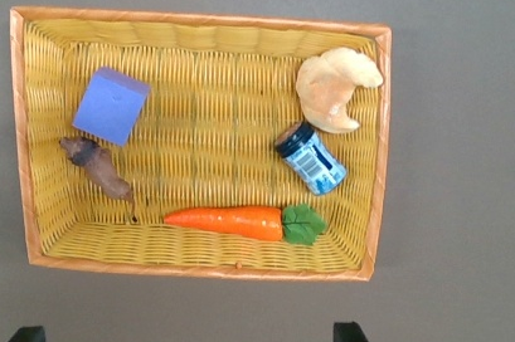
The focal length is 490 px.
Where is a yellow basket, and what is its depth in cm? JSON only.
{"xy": [219, 73], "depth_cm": 56.3}
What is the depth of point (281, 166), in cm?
58.7
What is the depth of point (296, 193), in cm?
59.1
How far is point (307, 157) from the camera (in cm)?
54.2
